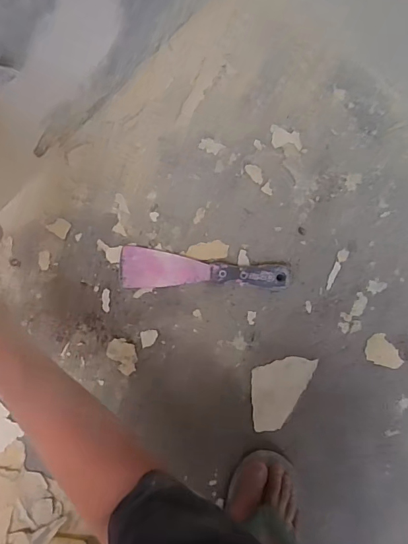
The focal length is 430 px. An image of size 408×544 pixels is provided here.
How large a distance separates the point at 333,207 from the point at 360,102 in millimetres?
137

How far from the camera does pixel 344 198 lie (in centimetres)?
53.9

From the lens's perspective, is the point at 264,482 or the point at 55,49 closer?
the point at 55,49

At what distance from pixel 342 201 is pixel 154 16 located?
30.2cm

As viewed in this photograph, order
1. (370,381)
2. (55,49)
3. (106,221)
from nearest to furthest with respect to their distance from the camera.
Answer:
(55,49), (106,221), (370,381)

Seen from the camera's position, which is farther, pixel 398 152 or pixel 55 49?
pixel 398 152

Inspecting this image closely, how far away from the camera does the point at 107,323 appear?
50.0 cm

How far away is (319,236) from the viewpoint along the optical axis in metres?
0.535

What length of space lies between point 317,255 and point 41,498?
1.429 feet

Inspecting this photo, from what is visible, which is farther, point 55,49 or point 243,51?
point 243,51

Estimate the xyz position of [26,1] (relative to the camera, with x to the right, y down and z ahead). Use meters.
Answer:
(-0.105, -0.160, 0.252)

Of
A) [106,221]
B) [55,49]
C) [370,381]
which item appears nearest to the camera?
[55,49]

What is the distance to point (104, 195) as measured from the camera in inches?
19.68

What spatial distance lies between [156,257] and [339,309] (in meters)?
0.241

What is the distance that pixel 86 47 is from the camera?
35.2 cm

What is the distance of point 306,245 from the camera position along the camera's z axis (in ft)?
1.743

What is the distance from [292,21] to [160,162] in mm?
243

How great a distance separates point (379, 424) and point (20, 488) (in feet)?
1.454

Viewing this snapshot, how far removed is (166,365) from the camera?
0.510 metres

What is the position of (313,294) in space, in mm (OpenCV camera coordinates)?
(138, 28, 536)

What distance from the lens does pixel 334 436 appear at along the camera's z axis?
21.18 inches

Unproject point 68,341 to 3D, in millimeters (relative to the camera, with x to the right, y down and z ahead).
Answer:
(-157, 81, 494)

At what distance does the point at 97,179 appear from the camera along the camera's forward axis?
0.498m
